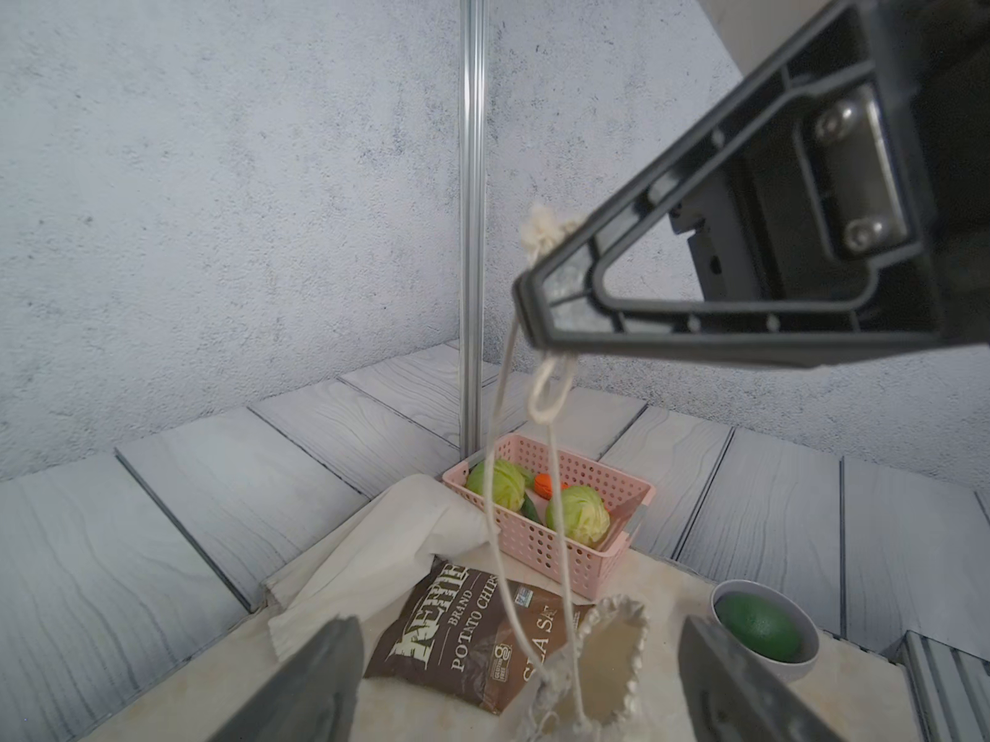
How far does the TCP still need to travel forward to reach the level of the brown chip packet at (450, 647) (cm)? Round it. about 21 cm
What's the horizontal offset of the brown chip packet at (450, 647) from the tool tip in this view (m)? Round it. left 0.06 m
